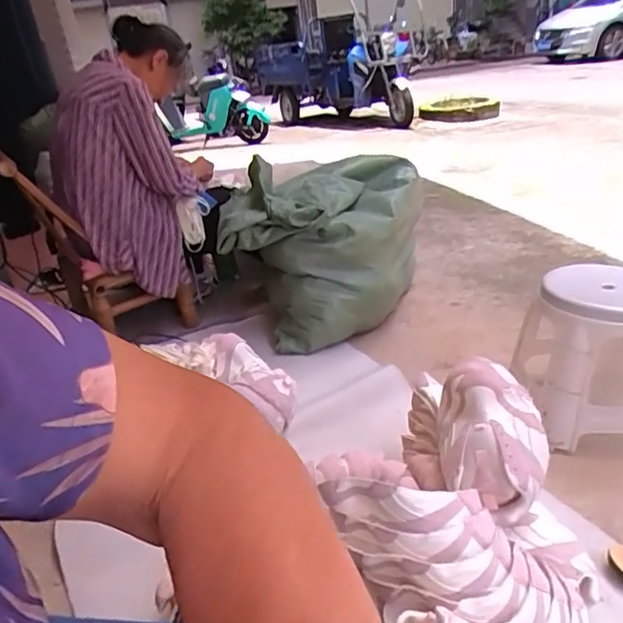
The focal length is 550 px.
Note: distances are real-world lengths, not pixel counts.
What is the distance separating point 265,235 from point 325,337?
35.3 cm

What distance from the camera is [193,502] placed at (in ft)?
0.746

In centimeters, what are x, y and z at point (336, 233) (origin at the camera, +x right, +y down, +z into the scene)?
(6.3, -19.4, 136.2)

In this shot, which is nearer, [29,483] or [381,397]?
[29,483]

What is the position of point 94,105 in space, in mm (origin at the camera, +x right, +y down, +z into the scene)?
(-511, -487, 1294)

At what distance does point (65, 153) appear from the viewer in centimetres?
140.2

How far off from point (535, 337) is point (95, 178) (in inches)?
44.91

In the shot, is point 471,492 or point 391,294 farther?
point 391,294

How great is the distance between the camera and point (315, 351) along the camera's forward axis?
1.510m

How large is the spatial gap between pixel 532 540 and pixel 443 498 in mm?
198

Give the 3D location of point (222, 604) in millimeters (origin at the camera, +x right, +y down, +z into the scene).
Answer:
(-35, 116, 217)

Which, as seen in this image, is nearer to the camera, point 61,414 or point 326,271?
point 61,414

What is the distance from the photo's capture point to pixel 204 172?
161.2cm

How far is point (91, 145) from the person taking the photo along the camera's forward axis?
1.336 meters

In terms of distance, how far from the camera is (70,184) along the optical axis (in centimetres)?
142.8

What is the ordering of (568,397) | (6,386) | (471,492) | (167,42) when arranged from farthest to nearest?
1. (167,42)
2. (568,397)
3. (471,492)
4. (6,386)

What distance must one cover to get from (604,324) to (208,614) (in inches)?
38.18

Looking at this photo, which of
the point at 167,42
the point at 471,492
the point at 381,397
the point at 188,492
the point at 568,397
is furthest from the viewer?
the point at 167,42

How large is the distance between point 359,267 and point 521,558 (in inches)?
33.51

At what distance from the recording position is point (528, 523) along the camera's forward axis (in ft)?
2.541

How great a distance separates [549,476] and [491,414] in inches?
15.15

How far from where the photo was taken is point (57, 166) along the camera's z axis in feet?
4.806

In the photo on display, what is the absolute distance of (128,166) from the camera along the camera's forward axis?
1.387 meters
